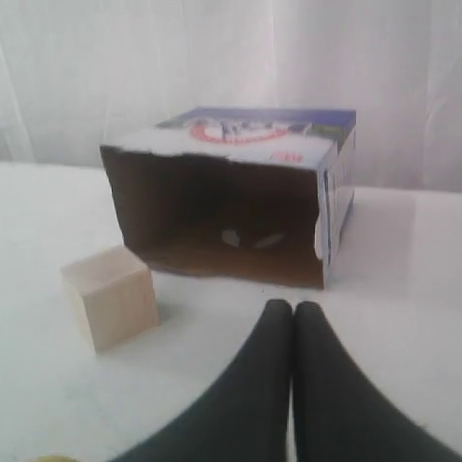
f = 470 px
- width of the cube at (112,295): 7.1 cm
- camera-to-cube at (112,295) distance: 41.3 cm
